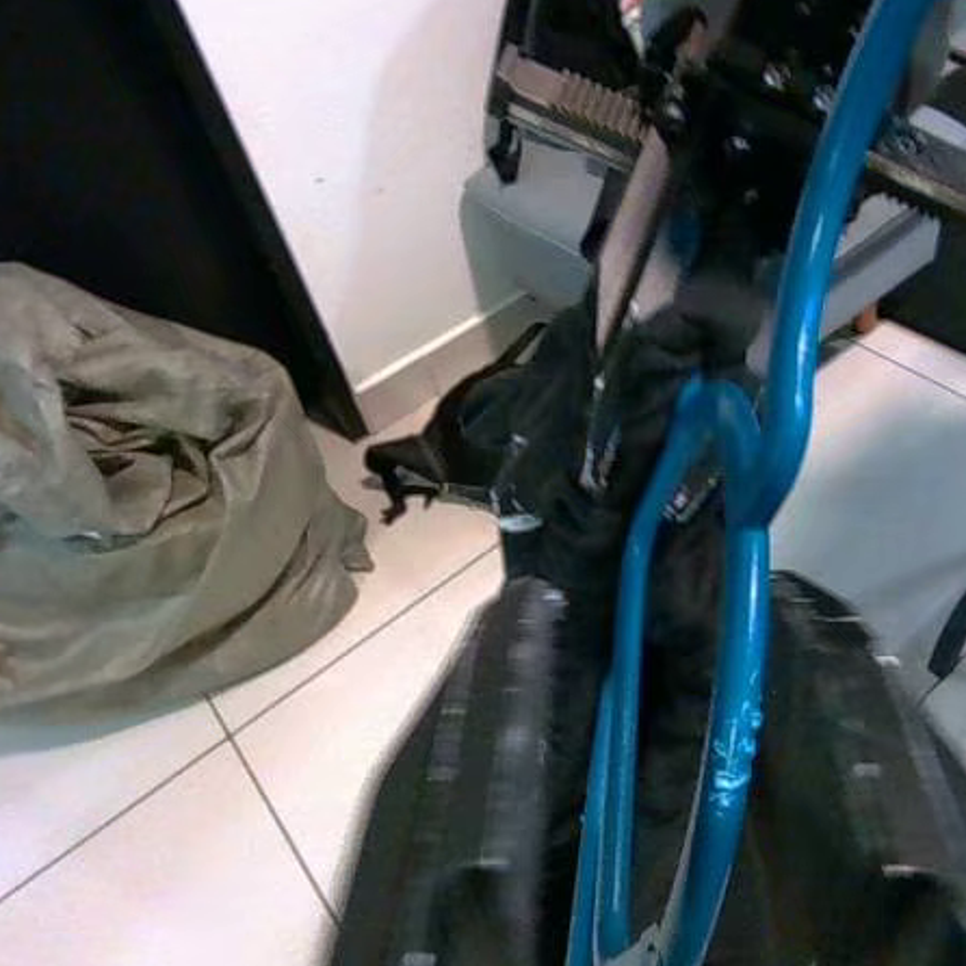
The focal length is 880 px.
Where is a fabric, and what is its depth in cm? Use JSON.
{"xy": [122, 527], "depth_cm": 90.7}
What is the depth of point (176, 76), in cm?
102.2
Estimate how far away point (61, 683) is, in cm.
95.6
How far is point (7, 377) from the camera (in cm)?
86.6
